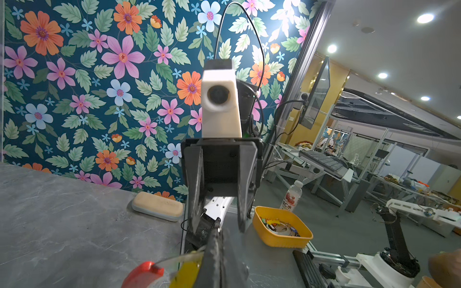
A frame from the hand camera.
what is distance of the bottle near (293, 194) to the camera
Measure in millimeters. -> roughly 822 millimeters
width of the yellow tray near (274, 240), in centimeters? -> roughly 25.6 centimeters
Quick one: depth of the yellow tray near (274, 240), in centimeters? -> roughly 60.7 centimeters
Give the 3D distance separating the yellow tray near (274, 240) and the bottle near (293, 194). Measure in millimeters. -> roughly 292 millimeters
